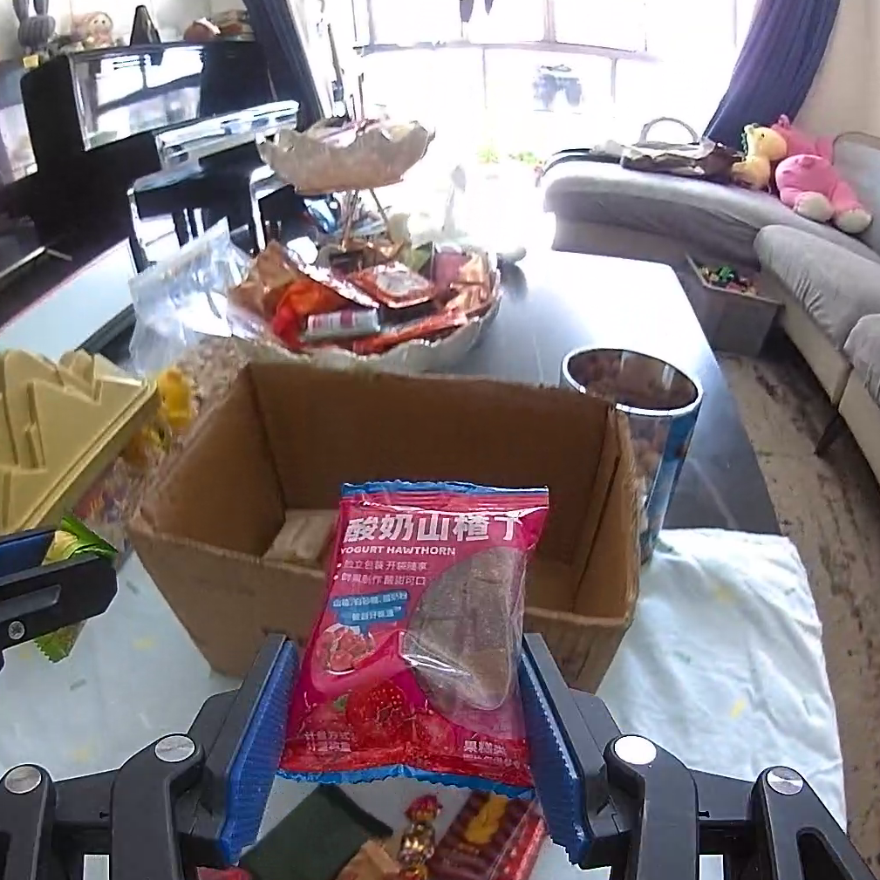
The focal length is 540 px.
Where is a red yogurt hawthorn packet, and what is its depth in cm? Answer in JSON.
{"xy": [406, 678], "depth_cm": 10.2}
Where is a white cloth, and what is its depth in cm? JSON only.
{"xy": [717, 673], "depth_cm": 30.6}
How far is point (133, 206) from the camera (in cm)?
133.6
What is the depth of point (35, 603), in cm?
10.9
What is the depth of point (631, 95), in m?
2.697
